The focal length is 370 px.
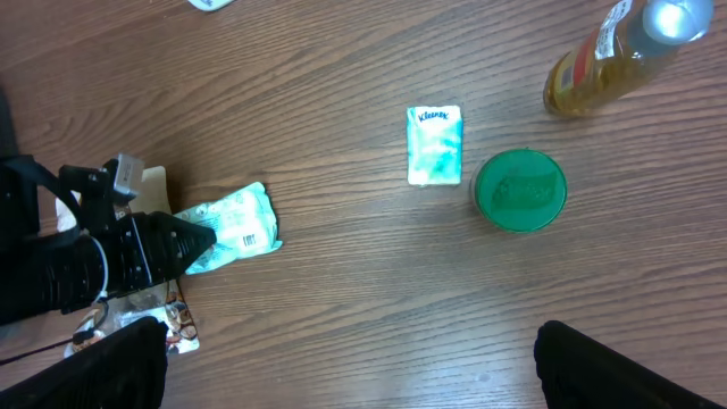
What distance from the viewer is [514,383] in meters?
0.374

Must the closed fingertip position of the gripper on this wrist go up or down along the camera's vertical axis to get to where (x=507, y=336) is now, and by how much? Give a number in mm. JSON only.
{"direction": "down", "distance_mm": 101}

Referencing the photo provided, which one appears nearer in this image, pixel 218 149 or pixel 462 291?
pixel 462 291

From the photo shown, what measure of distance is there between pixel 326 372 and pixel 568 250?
289 mm

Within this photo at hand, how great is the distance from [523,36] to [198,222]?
1.281ft

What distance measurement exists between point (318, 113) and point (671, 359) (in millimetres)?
420

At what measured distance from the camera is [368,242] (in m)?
0.398

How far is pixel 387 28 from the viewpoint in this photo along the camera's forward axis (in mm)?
379

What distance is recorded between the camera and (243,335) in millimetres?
440

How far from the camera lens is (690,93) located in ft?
1.066

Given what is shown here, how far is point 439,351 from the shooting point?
1.278ft

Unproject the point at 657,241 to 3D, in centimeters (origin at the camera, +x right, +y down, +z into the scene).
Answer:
(27.5, 3.6, 33.8)

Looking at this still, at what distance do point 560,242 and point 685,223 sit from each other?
0.348 ft

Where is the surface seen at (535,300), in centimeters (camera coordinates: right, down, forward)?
(17.4, 9.7, 36.5)

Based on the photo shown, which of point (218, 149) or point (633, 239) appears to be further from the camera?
point (218, 149)

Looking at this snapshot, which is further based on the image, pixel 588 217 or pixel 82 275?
pixel 588 217

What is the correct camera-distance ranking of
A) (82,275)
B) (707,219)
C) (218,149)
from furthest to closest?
(218,149)
(707,219)
(82,275)

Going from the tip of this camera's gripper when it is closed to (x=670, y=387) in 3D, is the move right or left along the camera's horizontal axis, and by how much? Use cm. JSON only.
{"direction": "right", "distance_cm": 5.3}

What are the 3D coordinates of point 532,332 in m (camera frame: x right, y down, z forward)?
(0.172, 0.130, 0.367)

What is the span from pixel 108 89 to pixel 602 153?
0.565 m

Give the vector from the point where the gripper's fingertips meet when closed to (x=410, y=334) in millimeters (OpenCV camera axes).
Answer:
(54, 106, 300)

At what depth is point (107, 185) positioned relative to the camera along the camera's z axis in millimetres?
329

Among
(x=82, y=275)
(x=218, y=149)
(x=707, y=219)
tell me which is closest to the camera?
(x=82, y=275)

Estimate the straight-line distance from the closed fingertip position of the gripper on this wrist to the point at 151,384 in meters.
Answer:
0.052

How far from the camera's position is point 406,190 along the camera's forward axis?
386 millimetres

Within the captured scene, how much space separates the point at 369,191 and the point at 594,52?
228 mm

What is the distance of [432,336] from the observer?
1.279 feet
